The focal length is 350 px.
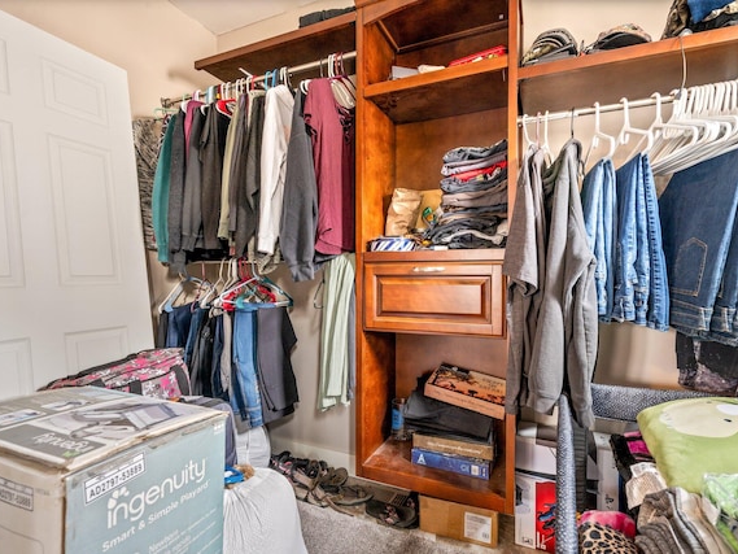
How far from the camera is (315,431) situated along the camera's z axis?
6.30 ft

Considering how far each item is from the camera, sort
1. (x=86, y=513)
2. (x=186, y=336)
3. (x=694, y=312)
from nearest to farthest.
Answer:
(x=86, y=513) → (x=694, y=312) → (x=186, y=336)

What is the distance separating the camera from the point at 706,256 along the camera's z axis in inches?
36.2

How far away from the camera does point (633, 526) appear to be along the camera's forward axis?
2.12 feet

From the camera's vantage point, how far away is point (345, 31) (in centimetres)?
143

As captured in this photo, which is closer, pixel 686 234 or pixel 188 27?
pixel 686 234

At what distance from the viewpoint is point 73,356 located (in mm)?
1224

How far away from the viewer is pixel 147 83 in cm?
181

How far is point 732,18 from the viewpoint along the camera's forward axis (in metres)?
0.96

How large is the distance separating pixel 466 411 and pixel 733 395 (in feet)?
2.68

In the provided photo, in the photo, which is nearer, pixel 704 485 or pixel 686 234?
pixel 704 485

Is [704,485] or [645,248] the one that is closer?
[704,485]

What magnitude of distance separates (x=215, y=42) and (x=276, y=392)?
6.98 ft

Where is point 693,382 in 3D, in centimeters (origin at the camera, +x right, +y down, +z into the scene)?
(103, 33, 109)

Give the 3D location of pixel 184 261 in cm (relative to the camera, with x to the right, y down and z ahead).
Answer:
(-82, -7, 158)

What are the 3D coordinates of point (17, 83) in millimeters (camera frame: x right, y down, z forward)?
(-1114, -613, 1138)

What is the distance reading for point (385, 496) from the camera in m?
1.68

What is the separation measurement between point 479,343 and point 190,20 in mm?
2360

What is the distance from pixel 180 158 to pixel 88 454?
139 centimetres

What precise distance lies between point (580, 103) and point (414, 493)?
1785 millimetres

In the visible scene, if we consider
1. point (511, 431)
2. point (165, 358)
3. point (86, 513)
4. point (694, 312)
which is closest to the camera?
point (86, 513)

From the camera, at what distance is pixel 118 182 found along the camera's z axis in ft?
4.80

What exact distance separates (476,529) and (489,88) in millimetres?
1673
